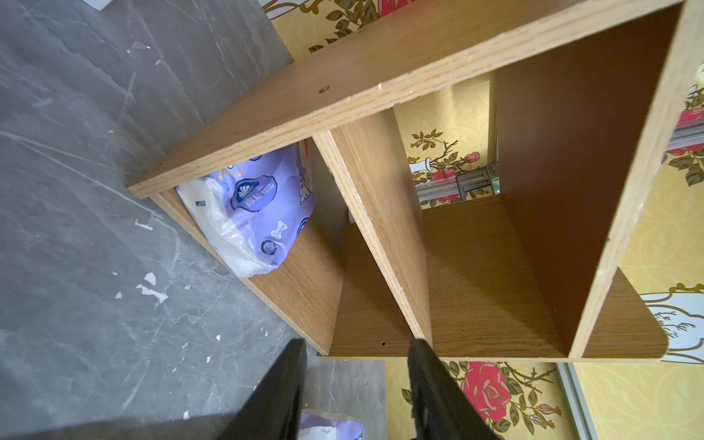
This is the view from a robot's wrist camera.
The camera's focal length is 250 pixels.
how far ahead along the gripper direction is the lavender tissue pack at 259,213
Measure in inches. About 5 in.
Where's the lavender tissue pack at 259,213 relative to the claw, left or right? Left, I think.
